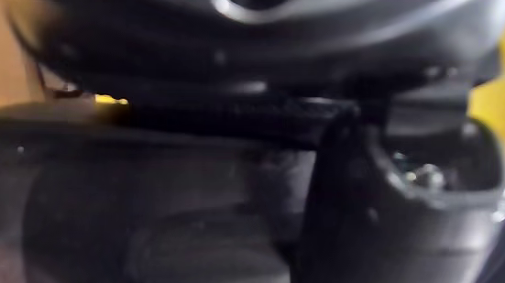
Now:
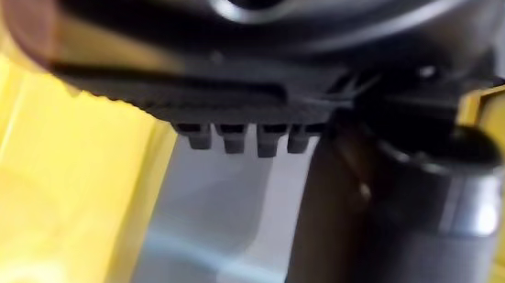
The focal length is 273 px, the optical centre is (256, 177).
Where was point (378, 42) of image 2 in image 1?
on the gripper
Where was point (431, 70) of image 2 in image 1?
on the gripper
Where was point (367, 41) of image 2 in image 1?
on the gripper
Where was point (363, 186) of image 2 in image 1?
on the gripper
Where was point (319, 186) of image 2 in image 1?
on the gripper
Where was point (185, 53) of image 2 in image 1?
on the gripper
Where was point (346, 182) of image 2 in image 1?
on the gripper
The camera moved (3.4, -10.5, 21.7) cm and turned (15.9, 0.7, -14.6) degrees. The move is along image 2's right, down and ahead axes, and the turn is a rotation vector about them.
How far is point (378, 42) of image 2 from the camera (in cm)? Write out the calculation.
Same point in image 1: it moves with the camera, so can't triangulate
Depth by eye: about 4.3 cm
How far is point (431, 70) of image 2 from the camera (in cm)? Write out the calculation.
Same point in image 1: it moves with the camera, so can't triangulate
Depth by eye: about 5.0 cm
